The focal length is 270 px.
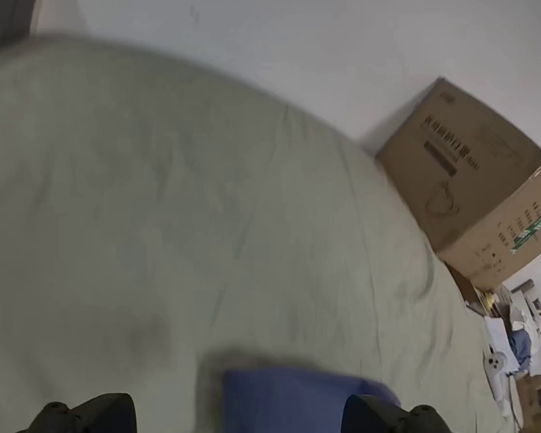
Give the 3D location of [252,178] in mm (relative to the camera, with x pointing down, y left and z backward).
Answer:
(-61, 27, -434)

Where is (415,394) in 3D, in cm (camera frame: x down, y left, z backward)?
(23.4, -21.3, -29.4)

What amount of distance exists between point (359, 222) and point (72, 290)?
50.1 cm

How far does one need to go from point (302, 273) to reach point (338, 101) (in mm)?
928

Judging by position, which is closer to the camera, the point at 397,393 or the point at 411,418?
the point at 411,418

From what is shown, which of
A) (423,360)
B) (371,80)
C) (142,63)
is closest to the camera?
(423,360)

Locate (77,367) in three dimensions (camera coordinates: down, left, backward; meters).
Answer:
(0.097, 0.131, -0.134)

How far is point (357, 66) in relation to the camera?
95.2 cm

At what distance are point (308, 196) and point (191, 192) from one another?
9.06 inches

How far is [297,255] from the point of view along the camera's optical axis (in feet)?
1.164

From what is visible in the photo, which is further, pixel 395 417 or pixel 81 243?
pixel 81 243

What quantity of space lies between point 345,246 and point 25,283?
1.405 ft

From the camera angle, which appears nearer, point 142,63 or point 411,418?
point 411,418

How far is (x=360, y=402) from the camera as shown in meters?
0.087

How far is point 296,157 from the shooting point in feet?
1.971

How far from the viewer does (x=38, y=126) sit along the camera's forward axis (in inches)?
10.92

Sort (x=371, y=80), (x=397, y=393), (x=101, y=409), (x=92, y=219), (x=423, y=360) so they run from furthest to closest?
(x=371, y=80), (x=423, y=360), (x=397, y=393), (x=92, y=219), (x=101, y=409)

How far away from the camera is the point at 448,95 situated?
917mm

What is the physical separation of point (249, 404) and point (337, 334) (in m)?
0.151

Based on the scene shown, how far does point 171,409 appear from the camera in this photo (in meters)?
0.148

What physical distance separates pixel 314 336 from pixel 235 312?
0.096 metres

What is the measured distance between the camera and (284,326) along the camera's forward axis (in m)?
0.259

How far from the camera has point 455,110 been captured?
87.3cm
